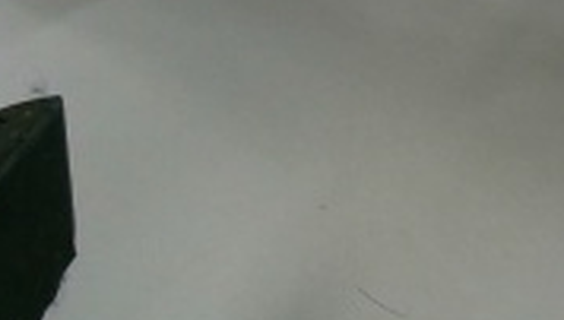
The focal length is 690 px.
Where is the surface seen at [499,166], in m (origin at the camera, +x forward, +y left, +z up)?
(0.217, -0.068, -0.002)

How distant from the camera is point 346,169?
208 mm

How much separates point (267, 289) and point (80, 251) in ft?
0.158

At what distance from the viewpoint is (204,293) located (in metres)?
0.175

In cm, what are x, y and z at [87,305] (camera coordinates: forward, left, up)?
(16.8, 4.6, -3.4)

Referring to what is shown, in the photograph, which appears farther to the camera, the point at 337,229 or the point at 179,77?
the point at 179,77

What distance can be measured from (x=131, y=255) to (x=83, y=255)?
12 millimetres

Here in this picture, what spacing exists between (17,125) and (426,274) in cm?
12.8

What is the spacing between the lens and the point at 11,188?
0.079 metres

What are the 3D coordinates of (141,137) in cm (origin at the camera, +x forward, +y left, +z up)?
(20.4, 4.2, 0.7)

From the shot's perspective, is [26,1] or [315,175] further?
[26,1]

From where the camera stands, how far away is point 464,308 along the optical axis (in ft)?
0.598

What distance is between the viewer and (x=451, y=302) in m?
0.183

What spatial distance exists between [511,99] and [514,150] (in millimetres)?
25

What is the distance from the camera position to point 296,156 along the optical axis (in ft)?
0.683

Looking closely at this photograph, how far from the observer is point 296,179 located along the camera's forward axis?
20.3 cm

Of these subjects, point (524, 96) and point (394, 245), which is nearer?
point (394, 245)

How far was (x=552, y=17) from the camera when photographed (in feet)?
0.910

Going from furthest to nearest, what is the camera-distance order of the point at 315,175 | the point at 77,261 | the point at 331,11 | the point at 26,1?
1. the point at 331,11
2. the point at 26,1
3. the point at 315,175
4. the point at 77,261

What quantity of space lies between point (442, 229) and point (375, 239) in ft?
0.067

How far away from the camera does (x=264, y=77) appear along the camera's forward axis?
0.752 ft

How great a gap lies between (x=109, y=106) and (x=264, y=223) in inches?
2.44

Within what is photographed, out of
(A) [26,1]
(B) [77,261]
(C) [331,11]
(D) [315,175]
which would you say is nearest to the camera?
(B) [77,261]
